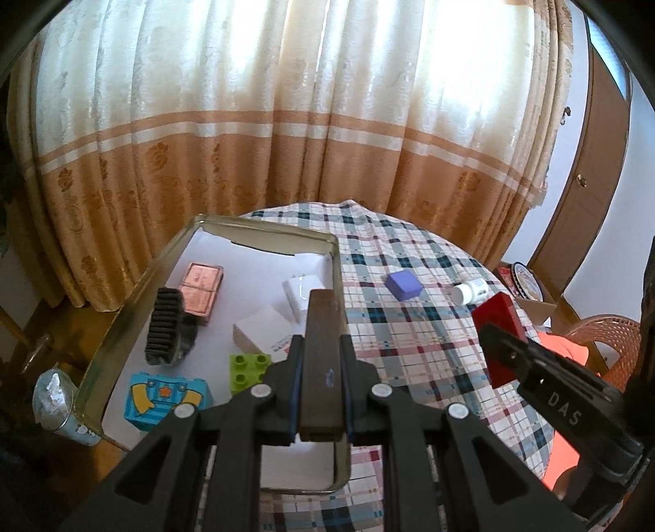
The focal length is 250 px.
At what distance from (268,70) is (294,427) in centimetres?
61.0

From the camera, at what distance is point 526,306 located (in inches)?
31.12

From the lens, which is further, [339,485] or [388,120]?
[388,120]

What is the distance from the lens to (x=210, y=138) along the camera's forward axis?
0.471m

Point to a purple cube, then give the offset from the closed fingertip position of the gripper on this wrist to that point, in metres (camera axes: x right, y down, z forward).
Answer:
(403, 285), offset (0.108, -0.027, 0.182)

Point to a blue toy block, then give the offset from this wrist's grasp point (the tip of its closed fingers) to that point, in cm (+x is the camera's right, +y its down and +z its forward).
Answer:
(168, 399), offset (-10.4, 4.7, 0.4)

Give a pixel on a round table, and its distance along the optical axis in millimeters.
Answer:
(409, 336), 273 millimeters

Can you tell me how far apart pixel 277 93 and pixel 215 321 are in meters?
0.521

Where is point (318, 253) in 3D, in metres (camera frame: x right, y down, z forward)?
(-0.002, -0.036, 0.337)

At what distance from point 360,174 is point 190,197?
49.0 cm

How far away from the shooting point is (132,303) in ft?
0.598

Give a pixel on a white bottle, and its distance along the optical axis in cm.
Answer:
[471,291], 31.1 cm

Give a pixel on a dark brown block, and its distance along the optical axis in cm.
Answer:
(324, 352), 10.1 cm

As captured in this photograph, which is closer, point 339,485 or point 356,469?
point 339,485

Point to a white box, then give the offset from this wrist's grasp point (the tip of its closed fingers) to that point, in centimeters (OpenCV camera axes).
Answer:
[262,332], offset (-4.9, 1.0, 7.7)

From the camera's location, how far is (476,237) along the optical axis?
73.5cm

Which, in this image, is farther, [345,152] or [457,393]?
[345,152]

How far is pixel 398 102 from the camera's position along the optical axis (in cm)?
44.5

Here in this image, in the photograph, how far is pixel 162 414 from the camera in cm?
12.5

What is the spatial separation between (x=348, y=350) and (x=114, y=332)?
190 millimetres

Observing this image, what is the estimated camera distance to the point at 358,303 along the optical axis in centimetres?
30.4

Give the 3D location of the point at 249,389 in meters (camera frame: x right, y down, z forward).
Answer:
(-0.024, 0.037, 0.077)

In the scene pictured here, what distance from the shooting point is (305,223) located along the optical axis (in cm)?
41.2
